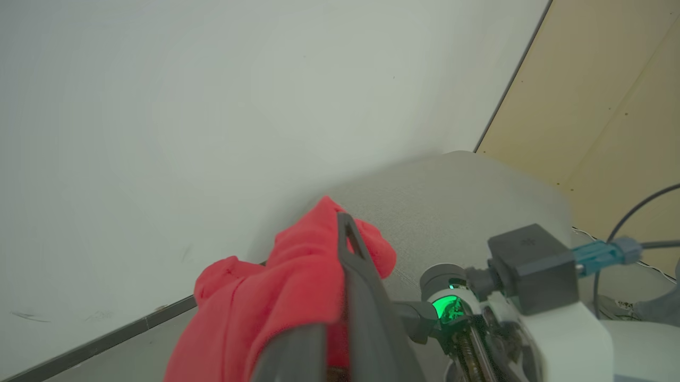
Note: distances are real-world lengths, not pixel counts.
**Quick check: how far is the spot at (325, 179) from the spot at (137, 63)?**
20.6 inches

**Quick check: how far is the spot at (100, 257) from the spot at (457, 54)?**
46.2 inches

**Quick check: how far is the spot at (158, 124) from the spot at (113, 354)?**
19.1 inches

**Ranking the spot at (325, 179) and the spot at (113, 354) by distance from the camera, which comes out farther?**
The spot at (325, 179)

